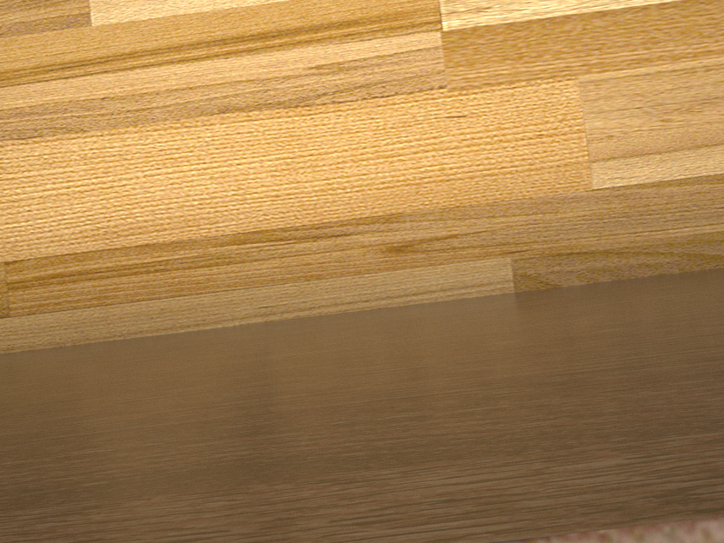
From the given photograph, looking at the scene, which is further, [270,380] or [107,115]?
[107,115]

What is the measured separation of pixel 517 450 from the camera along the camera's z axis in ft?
1.25

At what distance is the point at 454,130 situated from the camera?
1.25m

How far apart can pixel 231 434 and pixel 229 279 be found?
2.58 feet

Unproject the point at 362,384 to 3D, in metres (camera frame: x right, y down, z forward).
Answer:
(0.00, 0.09, 0.60)

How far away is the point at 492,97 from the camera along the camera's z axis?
1245mm

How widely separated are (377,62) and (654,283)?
0.55 meters

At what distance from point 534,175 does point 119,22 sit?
0.72m

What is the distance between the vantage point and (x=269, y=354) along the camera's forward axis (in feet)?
2.77

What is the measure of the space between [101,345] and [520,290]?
0.67 meters

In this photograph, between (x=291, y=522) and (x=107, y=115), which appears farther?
(x=107, y=115)

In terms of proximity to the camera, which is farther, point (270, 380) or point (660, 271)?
point (660, 271)

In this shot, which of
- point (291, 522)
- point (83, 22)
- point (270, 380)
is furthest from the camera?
point (83, 22)

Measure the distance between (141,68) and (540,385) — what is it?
95cm

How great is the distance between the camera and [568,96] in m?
1.25

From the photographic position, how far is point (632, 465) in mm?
340

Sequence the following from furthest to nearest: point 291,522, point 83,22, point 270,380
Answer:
point 83,22 > point 270,380 > point 291,522

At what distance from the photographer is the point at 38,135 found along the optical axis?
48.9 inches

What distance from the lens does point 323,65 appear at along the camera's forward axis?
48.9 inches

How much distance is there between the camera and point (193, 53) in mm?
1238

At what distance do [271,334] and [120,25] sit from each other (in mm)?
588

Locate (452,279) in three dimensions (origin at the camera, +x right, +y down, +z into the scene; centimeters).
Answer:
(15, 1, 126)

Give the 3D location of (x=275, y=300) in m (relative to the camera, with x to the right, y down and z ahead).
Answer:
(-0.14, 0.05, 1.25)
